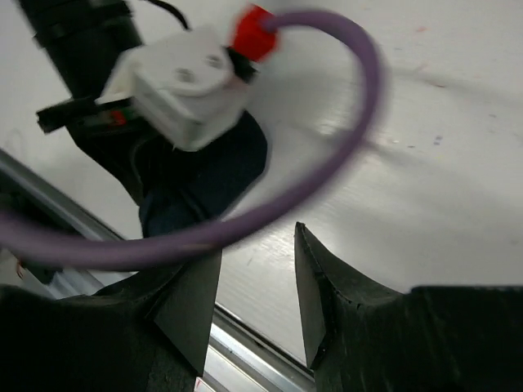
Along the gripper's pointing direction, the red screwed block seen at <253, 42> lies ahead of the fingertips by 70 mm.
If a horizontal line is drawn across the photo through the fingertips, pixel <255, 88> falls above it.
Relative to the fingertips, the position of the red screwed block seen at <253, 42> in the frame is higher.
